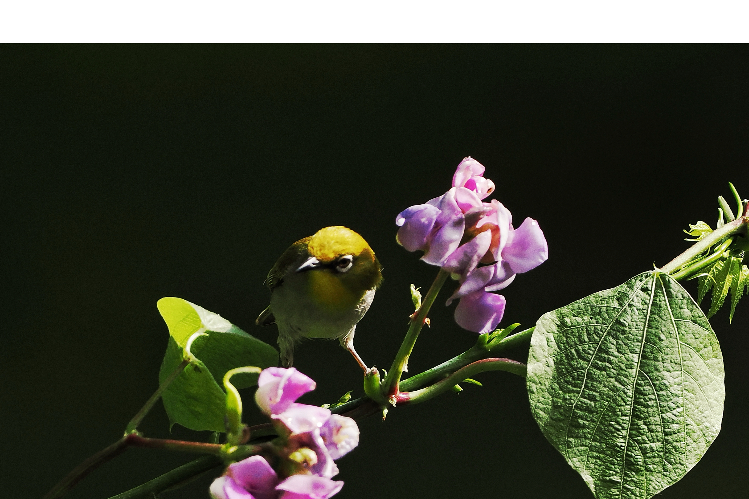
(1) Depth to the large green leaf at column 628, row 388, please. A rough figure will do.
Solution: Maybe 0.29 m.
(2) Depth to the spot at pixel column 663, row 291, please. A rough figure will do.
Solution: Maybe 0.30 m.
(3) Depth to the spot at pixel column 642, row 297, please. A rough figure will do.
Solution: Maybe 0.30 m.
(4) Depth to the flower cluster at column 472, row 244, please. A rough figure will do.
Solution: Maybe 0.28 m.
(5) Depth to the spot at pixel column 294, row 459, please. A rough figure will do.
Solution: Maybe 0.25 m.
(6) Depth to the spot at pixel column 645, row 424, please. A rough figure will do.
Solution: Maybe 0.29 m.
